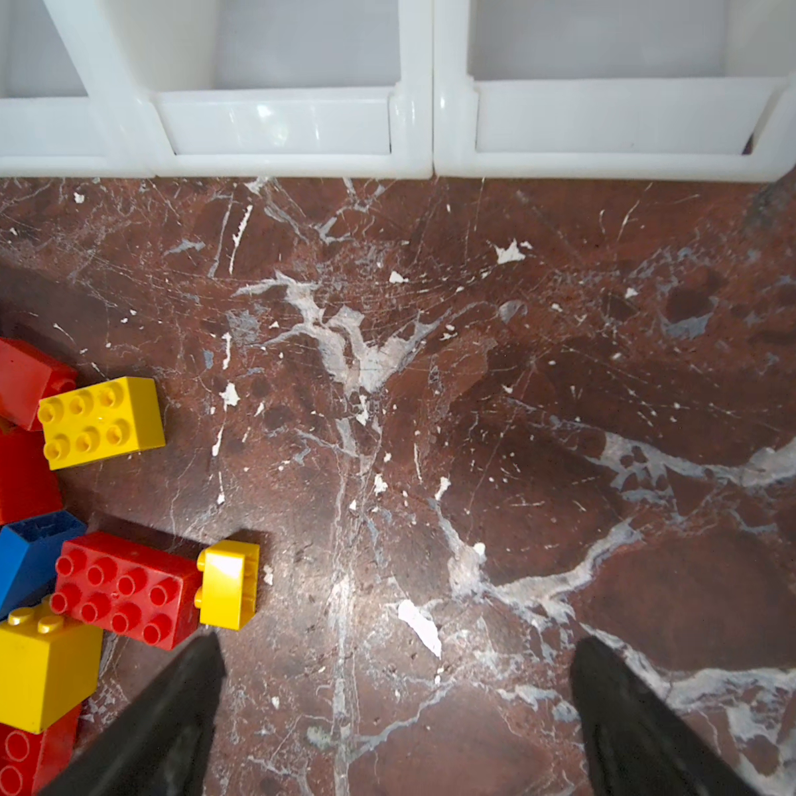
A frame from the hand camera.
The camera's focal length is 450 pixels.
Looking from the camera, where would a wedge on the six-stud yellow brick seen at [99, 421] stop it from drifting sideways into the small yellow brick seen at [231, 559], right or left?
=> right
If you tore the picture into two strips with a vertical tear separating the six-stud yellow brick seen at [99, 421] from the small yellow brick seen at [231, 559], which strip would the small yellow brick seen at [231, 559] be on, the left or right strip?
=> right
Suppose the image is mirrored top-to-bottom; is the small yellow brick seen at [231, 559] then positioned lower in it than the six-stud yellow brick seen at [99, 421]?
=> no
